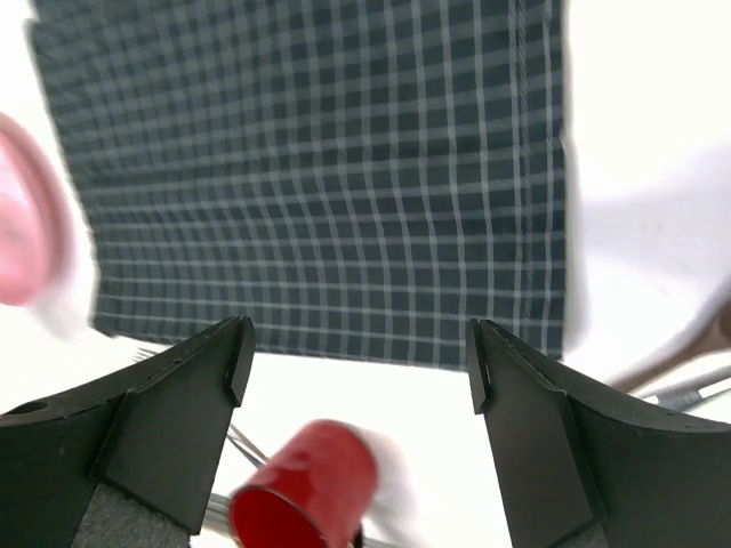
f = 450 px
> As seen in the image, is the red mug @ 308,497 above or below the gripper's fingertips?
below
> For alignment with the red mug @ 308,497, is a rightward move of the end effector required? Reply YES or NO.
NO
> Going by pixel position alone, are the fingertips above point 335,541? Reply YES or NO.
YES
